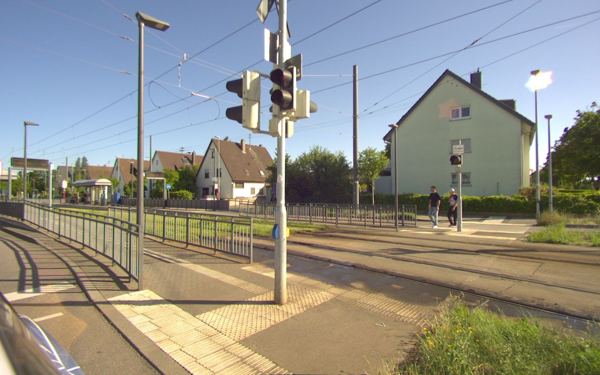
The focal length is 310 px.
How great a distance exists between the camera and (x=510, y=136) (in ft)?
80.0

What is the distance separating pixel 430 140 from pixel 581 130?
22.5 meters

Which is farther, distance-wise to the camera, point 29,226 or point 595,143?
point 595,143

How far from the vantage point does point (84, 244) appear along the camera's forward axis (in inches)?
325

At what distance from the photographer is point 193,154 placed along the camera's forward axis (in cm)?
6333

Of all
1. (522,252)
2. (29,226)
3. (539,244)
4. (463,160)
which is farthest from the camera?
(463,160)

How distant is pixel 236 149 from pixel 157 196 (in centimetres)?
1406

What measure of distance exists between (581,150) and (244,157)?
44557mm

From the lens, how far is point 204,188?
49.5m

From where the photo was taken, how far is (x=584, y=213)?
1827 centimetres

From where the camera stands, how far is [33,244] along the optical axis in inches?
375

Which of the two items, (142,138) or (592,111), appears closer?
(142,138)

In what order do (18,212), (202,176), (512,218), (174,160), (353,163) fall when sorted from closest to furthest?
(18,212)
(512,218)
(353,163)
(202,176)
(174,160)

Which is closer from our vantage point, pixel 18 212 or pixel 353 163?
pixel 18 212

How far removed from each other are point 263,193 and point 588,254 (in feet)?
146

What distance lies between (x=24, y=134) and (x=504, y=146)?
31022mm

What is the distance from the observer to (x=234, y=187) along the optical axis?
149 feet

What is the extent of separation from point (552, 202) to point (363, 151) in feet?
38.0

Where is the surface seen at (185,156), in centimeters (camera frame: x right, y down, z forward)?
(-2266, -605, 6411)

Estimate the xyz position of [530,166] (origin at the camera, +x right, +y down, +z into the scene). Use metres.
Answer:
(20.34, -1.65, 26.98)

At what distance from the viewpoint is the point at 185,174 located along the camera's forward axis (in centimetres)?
4756

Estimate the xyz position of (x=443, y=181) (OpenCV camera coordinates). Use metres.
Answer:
(12.91, -0.46, 27.08)

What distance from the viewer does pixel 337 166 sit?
29158 mm
